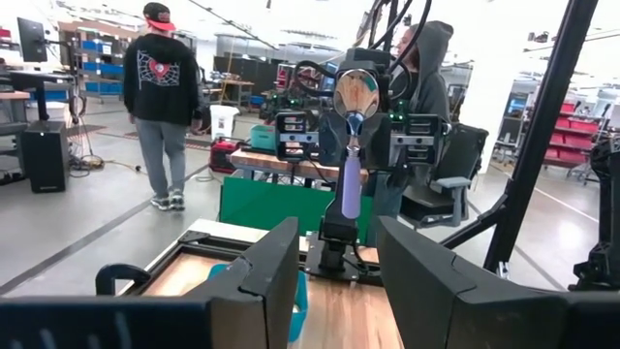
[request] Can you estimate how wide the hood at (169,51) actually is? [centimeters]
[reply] Approximately 19.7 cm.
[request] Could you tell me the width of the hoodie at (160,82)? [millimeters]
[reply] Approximately 529 mm.
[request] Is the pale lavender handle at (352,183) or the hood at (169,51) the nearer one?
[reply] The pale lavender handle.
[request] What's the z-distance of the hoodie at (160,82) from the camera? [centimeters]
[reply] Approximately 236.4 cm.
